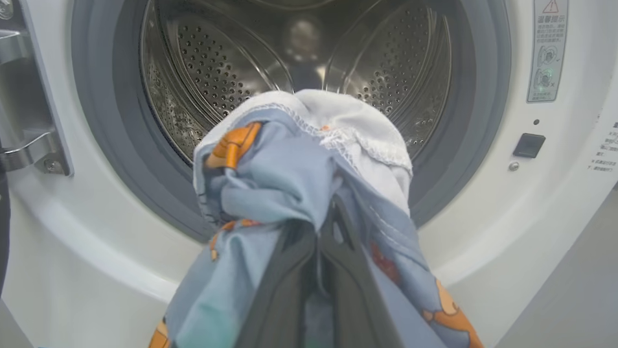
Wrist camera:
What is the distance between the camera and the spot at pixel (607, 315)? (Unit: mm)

Close to 657 millimetres.

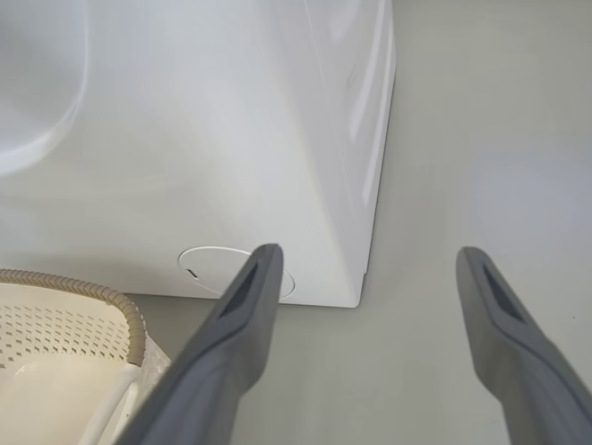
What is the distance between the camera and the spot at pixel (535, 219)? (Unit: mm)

Close to 438 millimetres.

